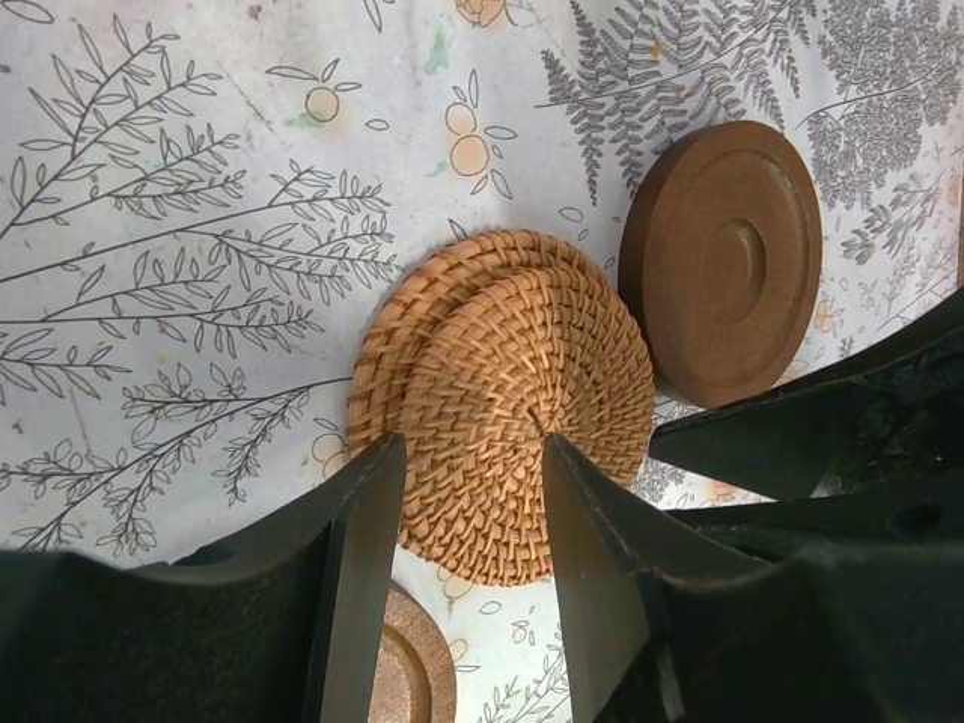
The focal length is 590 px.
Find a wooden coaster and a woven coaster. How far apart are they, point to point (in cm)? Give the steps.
Wooden coaster: pixel (720, 237), depth ≈ 22.1 cm
Woven coaster: pixel (539, 357), depth ≈ 17.4 cm
Offset across the image ≈ 8.6 cm
Depth offset = 22.1 − 17.4 = 4.7 cm
Straight-line distance = √(offset across the image² + depth offset²) = √(8.6² + 4.7²) = 9.8 cm
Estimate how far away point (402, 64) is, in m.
0.151
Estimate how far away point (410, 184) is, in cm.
15.8
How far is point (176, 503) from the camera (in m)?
0.139
